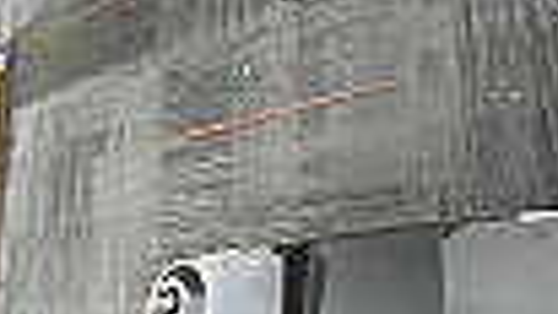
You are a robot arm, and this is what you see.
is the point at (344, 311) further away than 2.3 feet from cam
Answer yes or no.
No.
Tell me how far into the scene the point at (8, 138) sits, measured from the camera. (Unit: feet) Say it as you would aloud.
Five feet.
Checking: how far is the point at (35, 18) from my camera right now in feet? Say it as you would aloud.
Five feet.
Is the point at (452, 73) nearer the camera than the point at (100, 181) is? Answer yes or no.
Yes.
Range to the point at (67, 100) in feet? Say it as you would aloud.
Five feet.
